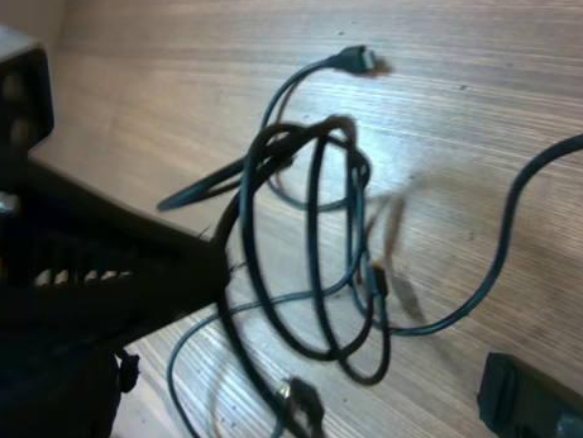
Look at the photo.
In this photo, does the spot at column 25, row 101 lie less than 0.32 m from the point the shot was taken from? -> Yep
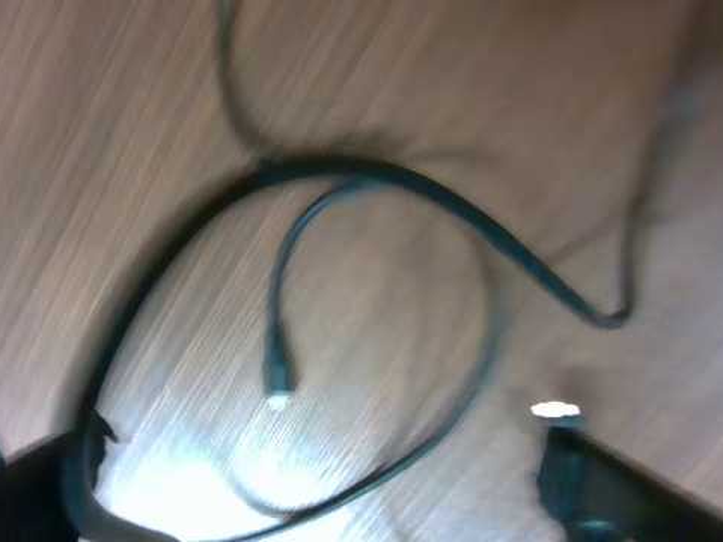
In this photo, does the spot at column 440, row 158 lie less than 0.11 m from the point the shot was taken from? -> Nope
